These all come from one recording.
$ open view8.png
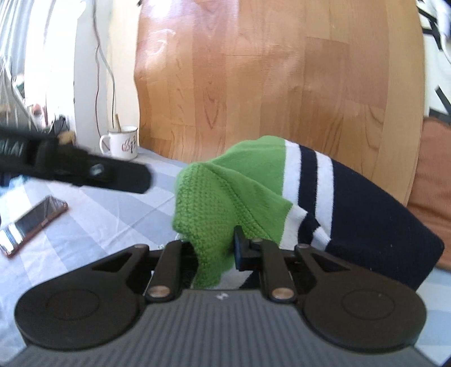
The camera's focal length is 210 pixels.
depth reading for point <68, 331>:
1.2 inches
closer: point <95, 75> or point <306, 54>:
point <306, 54>
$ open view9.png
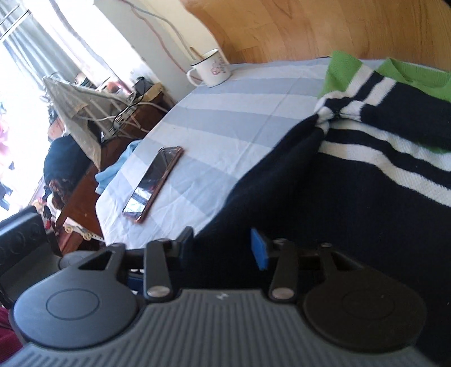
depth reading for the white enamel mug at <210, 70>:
19.7 inches
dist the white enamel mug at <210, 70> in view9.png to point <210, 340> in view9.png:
22.3 inches
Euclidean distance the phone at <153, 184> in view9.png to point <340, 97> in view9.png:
13.3 inches
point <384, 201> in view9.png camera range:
5.5 inches
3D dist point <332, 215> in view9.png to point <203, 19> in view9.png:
23.8 inches
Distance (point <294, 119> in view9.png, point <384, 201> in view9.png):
6.9 inches
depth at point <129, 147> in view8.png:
20.0 inches
